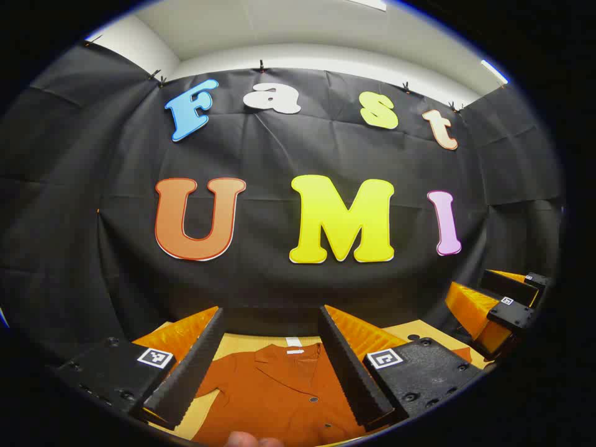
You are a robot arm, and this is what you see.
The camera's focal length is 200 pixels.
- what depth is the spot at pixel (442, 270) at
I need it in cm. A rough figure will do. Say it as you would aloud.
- Sixty-three centimetres.
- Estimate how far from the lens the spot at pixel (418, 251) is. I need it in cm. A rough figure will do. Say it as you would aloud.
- Sixty-one centimetres.
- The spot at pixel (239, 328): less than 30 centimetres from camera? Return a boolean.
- False
